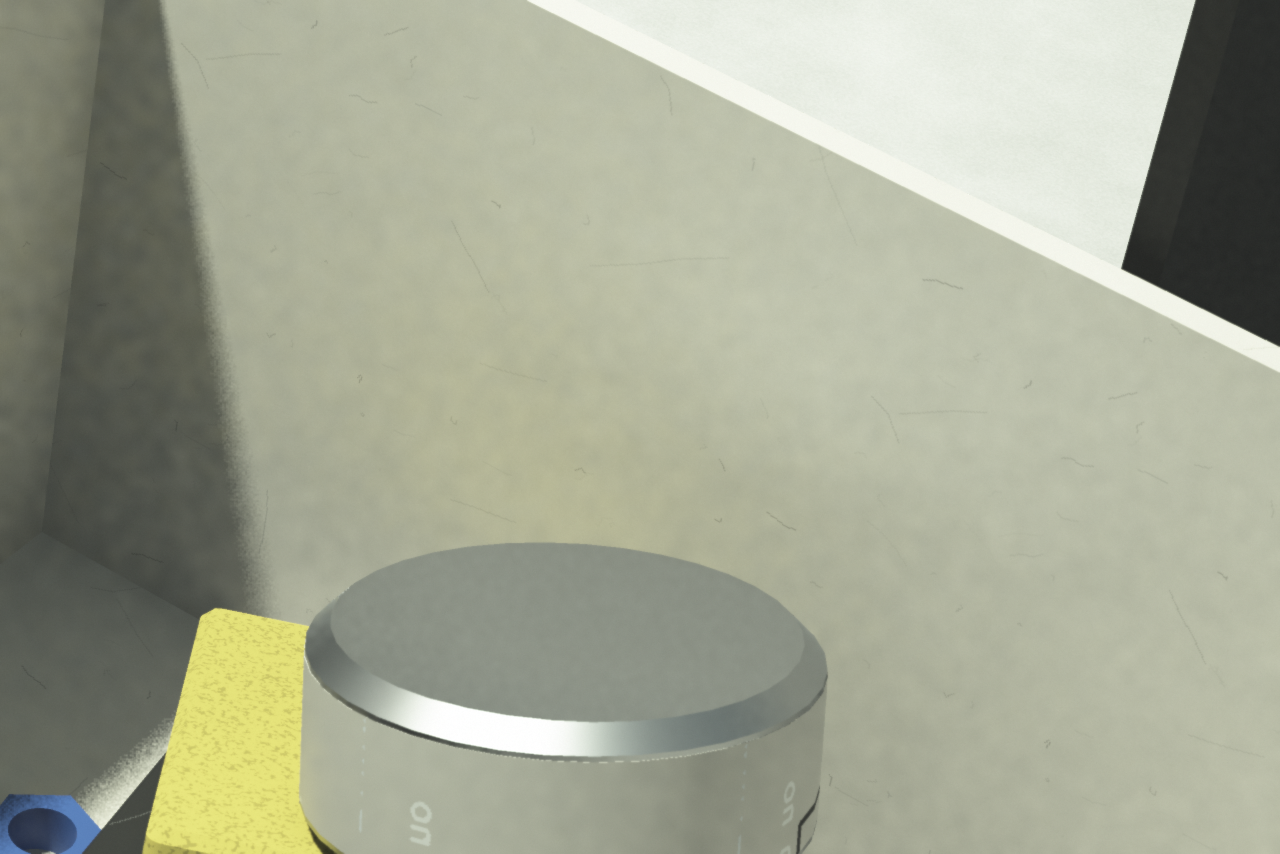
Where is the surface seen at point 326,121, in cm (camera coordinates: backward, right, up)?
(-90.5, -5.5, 5.4)

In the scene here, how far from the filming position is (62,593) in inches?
38.74

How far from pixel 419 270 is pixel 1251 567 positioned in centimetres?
16.4

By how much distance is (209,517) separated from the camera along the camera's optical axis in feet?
3.181

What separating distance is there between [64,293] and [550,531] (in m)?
0.108

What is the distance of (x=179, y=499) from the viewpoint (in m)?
0.972

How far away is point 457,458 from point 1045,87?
29.7cm

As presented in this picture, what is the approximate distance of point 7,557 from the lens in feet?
3.246

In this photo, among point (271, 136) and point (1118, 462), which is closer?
point (1118, 462)

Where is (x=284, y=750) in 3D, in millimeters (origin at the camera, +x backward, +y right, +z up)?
(-862, -60, -54)

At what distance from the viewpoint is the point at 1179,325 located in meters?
0.826

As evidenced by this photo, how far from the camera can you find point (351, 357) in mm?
929

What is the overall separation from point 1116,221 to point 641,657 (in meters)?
0.351

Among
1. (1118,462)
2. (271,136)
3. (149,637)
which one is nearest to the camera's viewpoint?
(1118,462)

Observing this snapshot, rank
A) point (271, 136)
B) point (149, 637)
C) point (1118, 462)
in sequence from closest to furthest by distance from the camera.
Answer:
point (1118, 462), point (271, 136), point (149, 637)

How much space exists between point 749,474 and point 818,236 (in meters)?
0.053

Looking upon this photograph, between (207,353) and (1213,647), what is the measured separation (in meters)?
0.206

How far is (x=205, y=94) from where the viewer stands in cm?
91.8

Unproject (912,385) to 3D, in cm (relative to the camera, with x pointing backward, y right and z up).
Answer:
(-86.2, 4.6, 0.7)

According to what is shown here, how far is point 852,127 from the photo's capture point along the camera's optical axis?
115.7 centimetres

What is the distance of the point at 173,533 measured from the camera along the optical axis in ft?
3.206

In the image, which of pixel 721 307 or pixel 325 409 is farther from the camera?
pixel 325 409
